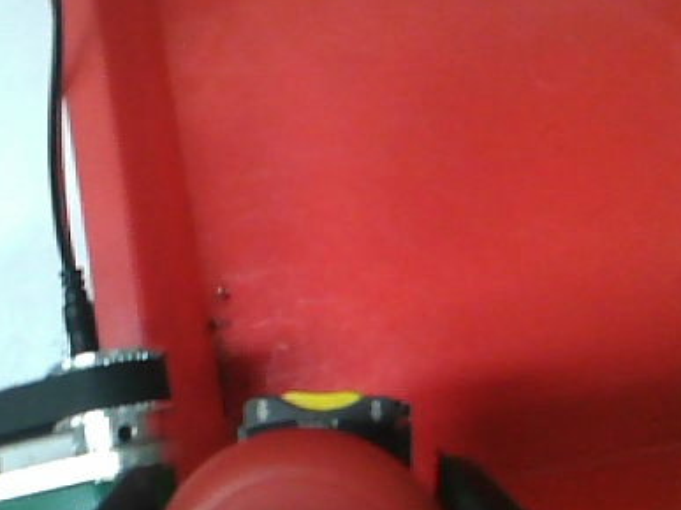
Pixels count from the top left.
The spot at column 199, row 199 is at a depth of 26.3 centimeters.
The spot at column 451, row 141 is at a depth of 25.8 centimeters.
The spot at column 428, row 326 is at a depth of 24.6 centimeters.
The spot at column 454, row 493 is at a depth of 10.6 centimeters.
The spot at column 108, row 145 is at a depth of 23.9 centimeters.
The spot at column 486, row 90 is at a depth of 25.9 centimeters.
